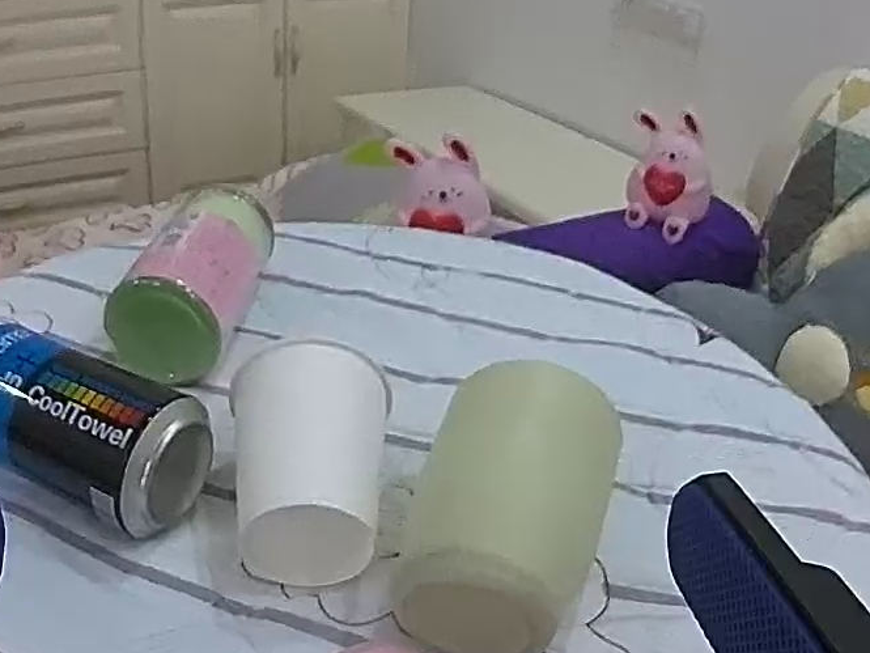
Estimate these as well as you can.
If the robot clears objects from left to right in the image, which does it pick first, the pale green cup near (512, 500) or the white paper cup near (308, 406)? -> the white paper cup
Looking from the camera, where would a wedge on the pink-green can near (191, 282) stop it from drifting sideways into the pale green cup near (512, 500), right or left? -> right
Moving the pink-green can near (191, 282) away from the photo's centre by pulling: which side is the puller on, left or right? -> left
